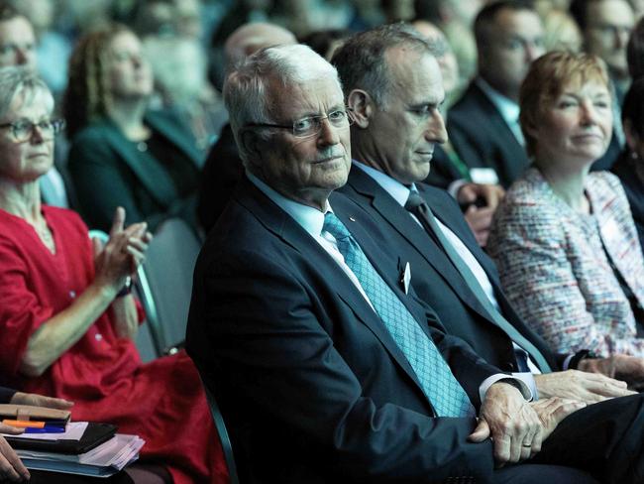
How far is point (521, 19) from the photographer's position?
422 inches

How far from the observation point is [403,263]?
5.68 metres

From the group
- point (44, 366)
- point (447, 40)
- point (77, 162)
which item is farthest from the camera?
point (447, 40)

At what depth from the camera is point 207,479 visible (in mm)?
5418

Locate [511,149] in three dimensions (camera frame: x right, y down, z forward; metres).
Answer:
(0.81, -0.39, 9.83)

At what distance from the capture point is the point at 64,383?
5.91 m

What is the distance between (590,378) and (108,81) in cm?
478

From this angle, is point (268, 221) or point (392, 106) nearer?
point (268, 221)

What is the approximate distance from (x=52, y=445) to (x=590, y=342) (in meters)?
1.98

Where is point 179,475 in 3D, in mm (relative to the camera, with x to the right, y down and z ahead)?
(-334, 548, 5418)

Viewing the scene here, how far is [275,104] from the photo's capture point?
4.96 m

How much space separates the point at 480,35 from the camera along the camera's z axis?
1083 centimetres

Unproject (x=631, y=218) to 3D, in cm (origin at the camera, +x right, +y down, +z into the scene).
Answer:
(96, -7, 716)

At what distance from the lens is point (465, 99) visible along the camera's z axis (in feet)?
33.8

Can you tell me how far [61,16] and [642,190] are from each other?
845 cm

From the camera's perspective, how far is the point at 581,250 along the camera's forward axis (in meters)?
6.54

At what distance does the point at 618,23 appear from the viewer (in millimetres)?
12320

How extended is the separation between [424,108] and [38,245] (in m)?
1.08

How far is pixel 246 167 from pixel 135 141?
5.07m

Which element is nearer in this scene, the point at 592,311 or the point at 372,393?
the point at 372,393

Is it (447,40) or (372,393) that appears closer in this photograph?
(372,393)

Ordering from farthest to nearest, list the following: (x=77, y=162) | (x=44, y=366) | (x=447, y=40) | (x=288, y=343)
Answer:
(x=447, y=40), (x=77, y=162), (x=44, y=366), (x=288, y=343)

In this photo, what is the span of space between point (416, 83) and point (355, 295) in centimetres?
128
